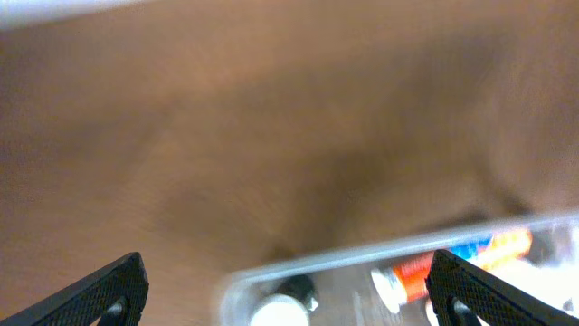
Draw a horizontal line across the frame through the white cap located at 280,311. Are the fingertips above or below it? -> above
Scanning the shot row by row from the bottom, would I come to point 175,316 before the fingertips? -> yes
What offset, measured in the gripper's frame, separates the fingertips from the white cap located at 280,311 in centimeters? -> 0 centimeters left / 9 centimeters down / 5 centimeters forward
